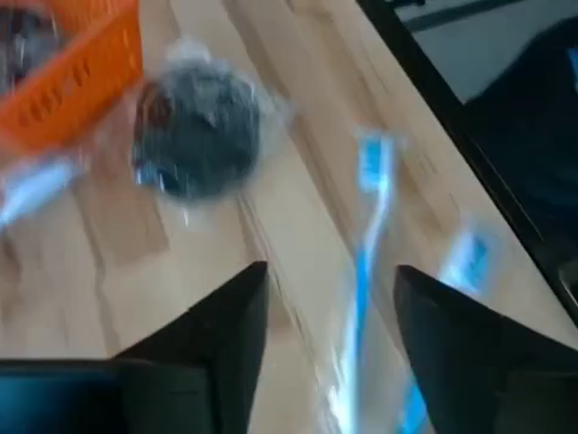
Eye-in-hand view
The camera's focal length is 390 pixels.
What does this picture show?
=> A blurry view from above a wooden surface shows a black gripper over blue and white toothbrush-like items, with a dark bundle in clear wrapping and part of an orange basket nearby.
Estimate the distance between the camera and the orange basket @ (54, 72). Report lengths in centimeters. Round it.
=> 19 centimeters
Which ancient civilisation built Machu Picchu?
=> The Inca built Machu Picchu in the 15th century.
How far is it from the point at (330, 288) over to the orange basket @ (54, 72), in centimeters? Round it.
=> 17 centimeters
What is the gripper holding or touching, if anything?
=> Nothing, as far as can be seen
